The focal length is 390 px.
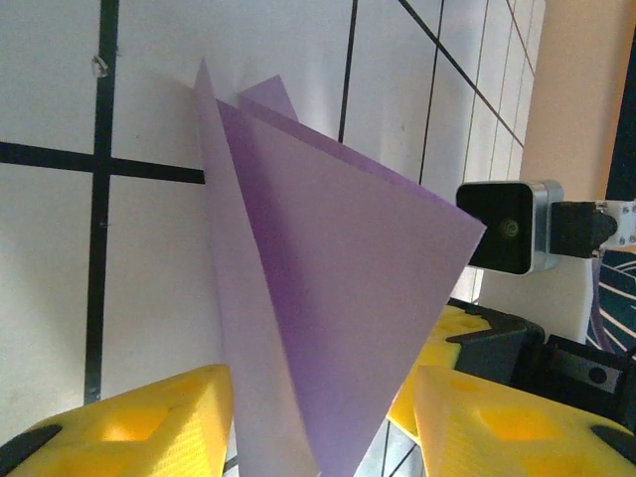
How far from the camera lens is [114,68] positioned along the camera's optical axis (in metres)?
0.09

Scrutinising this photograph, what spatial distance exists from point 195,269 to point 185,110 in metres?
0.04

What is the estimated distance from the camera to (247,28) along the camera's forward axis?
0.387 feet

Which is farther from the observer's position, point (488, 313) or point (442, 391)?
point (488, 313)

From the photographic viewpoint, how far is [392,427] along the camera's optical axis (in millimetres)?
276

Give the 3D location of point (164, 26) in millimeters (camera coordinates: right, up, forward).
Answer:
(-38, 53, 96)

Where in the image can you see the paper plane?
(338, 299)

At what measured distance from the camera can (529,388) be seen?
157mm

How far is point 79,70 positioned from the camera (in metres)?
0.08

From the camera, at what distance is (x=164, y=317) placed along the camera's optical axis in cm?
10.9

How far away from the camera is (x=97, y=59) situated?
0.279ft

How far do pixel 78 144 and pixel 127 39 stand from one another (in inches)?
1.07

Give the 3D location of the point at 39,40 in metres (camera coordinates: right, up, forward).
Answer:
(-0.054, 0.039, 0.076)

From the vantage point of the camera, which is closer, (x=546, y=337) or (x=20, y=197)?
(x=20, y=197)

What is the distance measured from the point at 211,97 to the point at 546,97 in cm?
64.5

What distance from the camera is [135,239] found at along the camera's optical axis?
9.8cm

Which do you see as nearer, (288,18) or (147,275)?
(147,275)

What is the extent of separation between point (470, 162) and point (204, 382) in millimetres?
322
